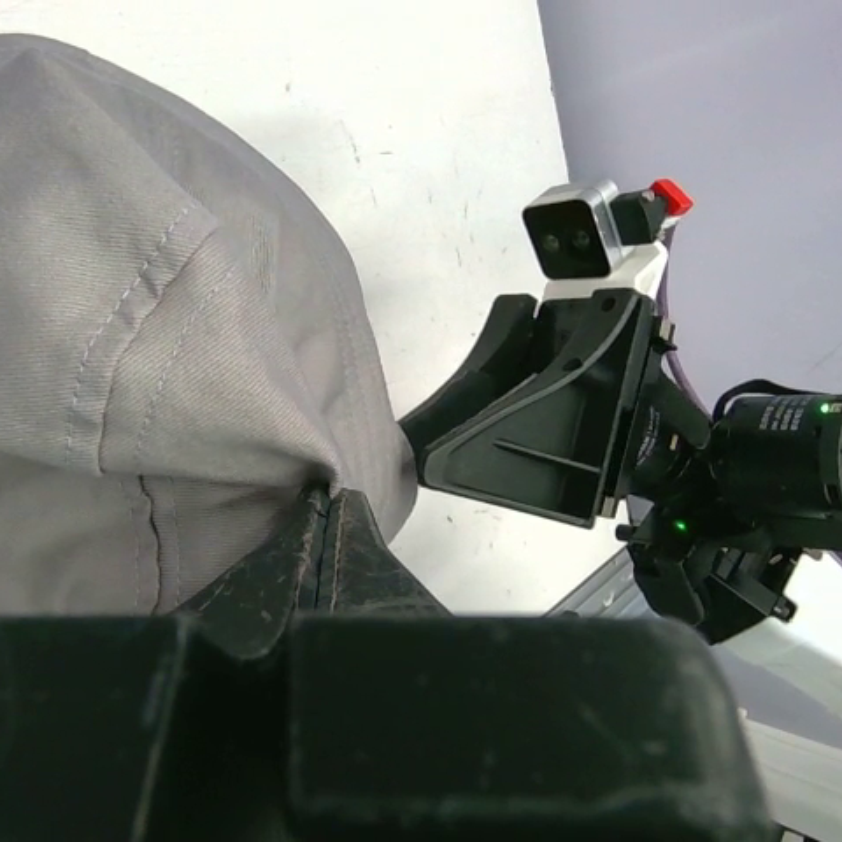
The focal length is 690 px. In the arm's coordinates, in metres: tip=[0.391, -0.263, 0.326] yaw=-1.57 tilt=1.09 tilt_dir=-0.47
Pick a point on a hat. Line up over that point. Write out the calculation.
Hat: at (95, 351)
Where the gripper would land: (270, 497)
Error right in the picture ≈ -0.042 m
Error up in the picture ≈ 0.032 m
Picture right, in the arm's axes = (cos(yaw), sin(yaw)) = (cos(-1.57), sin(-1.57)) = (0.001, -1.000)
Picture up, in the arm's axes = (-sin(yaw), cos(yaw)) = (1.000, 0.001)
Move = error right × picture right + error up × picture up = -0.042 × (0.001, -1.000) + 0.032 × (1.000, 0.001) = (0.032, 0.042) m
New position = tip + move = (0.391, -0.263) + (0.032, 0.042) = (0.423, -0.221) m
Length of the move = √(0.032² + 0.042²) = 0.053 m
Lined up already (within 0.02 m)? 0.053 ≥ 0.02, so no
